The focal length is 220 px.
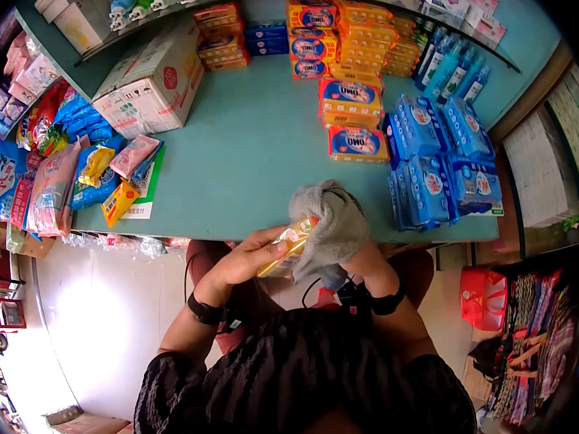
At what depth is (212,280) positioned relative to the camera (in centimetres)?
29.4

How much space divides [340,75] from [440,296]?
1.02 metres

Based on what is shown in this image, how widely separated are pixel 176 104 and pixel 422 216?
1.738ft

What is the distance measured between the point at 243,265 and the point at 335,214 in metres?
0.13

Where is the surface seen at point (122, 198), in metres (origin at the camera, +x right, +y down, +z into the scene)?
(-0.364, -0.043, 0.386)

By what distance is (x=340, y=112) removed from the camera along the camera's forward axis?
37.5 centimetres

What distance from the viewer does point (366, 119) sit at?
1.253 feet

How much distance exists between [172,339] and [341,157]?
44.5 cm

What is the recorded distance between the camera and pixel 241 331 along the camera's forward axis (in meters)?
0.45

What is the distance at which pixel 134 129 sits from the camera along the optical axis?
1.371 ft

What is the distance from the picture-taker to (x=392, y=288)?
0.908ft

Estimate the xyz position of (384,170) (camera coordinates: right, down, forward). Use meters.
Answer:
(0.189, -0.093, 0.409)

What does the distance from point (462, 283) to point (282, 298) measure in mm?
992

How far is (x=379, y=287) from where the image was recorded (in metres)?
0.28

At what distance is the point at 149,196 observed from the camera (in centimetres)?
41.4

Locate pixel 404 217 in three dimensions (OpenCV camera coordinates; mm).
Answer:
(199, -1, 347)

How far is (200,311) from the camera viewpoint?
0.980 feet

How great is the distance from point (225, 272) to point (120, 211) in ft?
1.04
